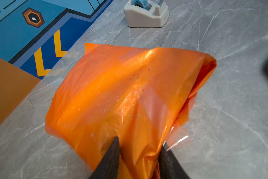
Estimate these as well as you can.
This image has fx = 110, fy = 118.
Lateral offset direction of the paper near (122,88) relative to the TCP: left or right?
(1) right (2) left
2

How much lateral travel brings the tool tip in line with the tape dispenser near (145,15)?
(1) right by 2 centimeters (2) left by 2 centimeters
1

Does the TCP fall short of the tape dispenser near (145,15) after 12 centimeters along its heading?
(1) Yes (2) No
1

At what distance from the camera does the paper near (122,88) appear?
(1) 12 centimeters (2) 25 centimeters (3) 5 centimeters (4) 3 centimeters
1

